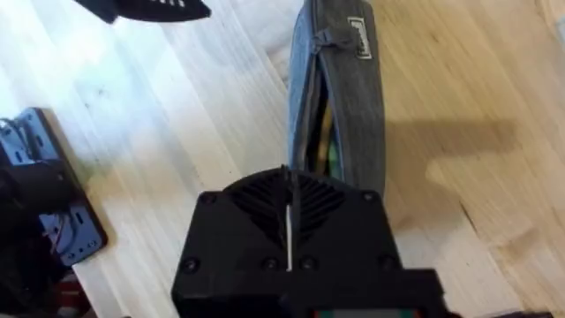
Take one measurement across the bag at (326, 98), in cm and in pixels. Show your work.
Actual size ≈ 8.1 cm
Edge pixels: (288, 98), (382, 98)
Size in the image = 382 - 288 = 94 px
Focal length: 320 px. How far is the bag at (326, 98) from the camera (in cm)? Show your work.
Distance = focal length × actual size / size in the image = 320 × 8.1 / 94 = 27.6 cm
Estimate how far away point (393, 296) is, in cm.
9.5
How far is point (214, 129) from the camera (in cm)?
36.3
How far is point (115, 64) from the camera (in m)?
0.387
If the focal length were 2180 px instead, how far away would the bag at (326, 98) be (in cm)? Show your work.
Distance = focal length × actual size / size in the image = 2180 × 8.1 / 94 = 187.9 cm
